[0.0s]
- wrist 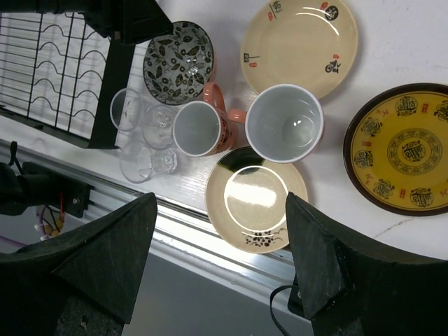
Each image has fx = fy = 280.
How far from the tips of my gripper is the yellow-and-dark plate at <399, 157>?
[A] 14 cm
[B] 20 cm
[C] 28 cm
[C] 28 cm
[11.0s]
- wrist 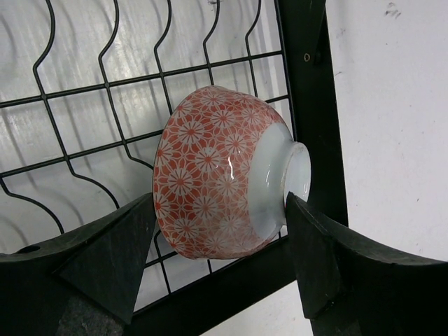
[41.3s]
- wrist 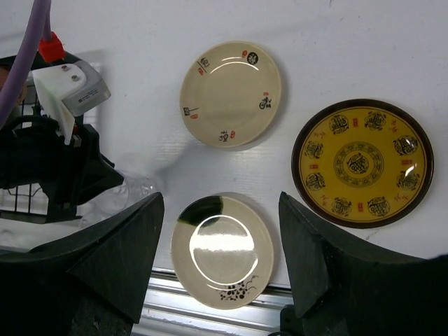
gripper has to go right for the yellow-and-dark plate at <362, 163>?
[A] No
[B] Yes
[B] Yes
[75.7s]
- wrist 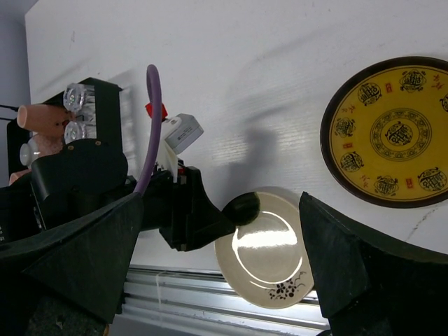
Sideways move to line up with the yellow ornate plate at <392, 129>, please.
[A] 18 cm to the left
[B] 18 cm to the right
[B] 18 cm to the right
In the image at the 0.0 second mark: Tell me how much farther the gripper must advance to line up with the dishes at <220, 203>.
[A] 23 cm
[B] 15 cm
[B] 15 cm
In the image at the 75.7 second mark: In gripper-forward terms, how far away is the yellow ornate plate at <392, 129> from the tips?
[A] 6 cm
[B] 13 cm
[B] 13 cm
